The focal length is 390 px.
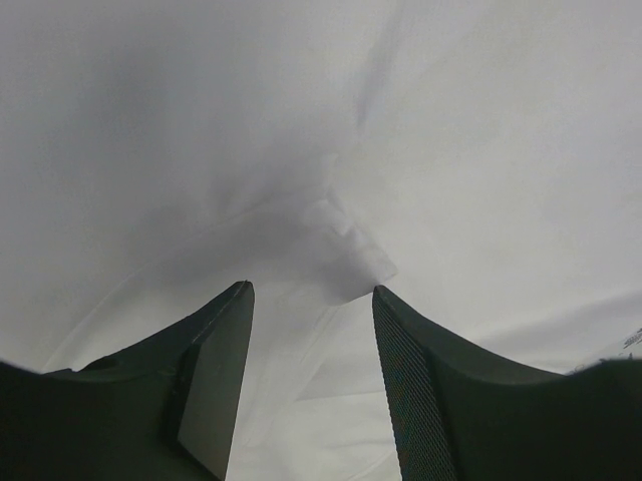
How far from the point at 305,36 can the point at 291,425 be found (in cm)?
22.1

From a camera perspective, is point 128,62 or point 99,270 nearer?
point 128,62

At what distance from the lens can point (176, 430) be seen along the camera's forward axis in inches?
2.75

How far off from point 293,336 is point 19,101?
0.147 meters

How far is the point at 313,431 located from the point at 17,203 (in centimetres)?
21.3

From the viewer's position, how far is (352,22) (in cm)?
12.5

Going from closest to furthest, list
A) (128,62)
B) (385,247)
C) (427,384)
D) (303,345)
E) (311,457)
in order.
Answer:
(427,384), (128,62), (385,247), (303,345), (311,457)

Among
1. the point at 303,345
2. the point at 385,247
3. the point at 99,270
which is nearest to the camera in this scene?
the point at 99,270

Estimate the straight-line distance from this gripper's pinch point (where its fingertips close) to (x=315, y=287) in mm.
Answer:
38

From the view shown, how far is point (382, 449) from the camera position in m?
0.295

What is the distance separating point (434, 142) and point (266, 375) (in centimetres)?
14.7

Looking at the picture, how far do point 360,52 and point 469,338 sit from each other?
17.9 centimetres

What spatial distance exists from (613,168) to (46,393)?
0.229 meters

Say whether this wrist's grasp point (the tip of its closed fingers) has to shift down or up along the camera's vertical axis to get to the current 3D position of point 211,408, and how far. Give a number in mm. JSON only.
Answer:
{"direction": "down", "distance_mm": 21}

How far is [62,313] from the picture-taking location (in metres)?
0.165

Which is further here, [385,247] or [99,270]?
[385,247]

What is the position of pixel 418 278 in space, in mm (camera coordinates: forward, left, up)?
(198, -53, -17)

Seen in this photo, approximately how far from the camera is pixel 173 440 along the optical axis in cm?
6.8

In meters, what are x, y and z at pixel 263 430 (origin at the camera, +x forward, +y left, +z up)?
(0.246, 0.031, -0.117)

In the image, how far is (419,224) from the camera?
7.03 inches

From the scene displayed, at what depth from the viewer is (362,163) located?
6.10 inches

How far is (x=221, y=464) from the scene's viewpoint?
4.08 inches

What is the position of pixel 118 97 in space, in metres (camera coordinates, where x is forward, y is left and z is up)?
(0.123, 0.061, 0.046)

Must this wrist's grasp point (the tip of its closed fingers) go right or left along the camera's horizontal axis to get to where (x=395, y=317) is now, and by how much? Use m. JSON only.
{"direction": "right", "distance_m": 0.024}

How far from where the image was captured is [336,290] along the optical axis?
0.191m

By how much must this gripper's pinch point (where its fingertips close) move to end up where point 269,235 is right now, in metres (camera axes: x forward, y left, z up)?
(0.016, 0.017, 0.021)

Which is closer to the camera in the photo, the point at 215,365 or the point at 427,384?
the point at 427,384
